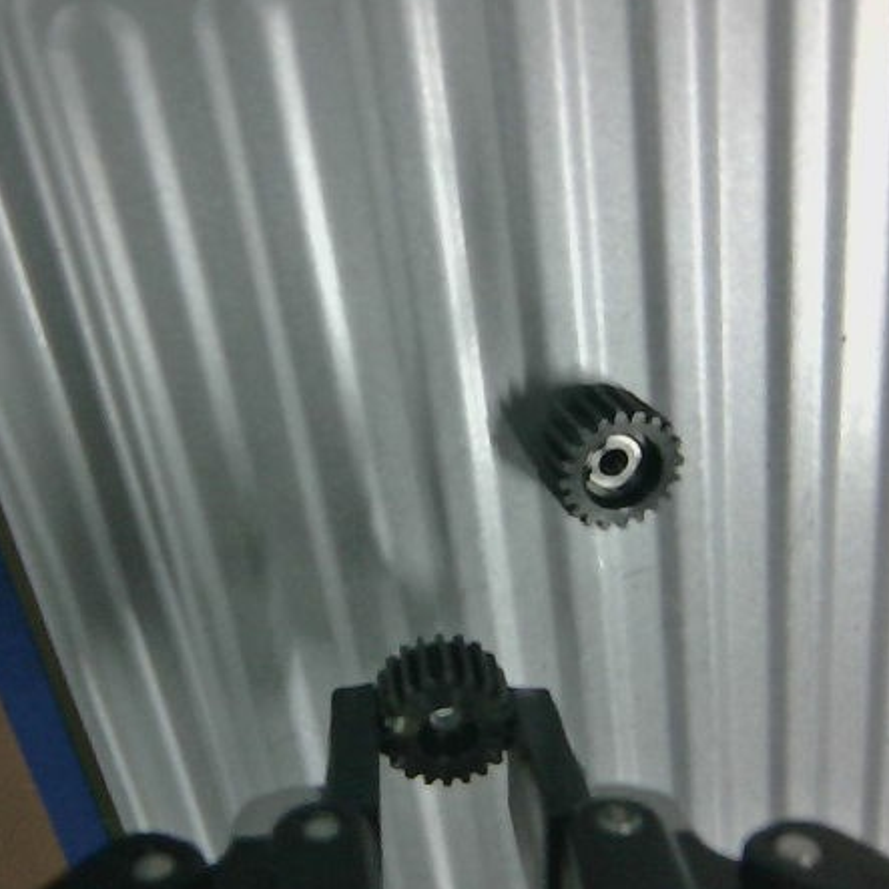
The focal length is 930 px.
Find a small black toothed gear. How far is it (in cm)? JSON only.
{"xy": [442, 691], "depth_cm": 15.1}
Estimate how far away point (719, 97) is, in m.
0.140
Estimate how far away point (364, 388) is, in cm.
15.2
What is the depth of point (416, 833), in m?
0.188
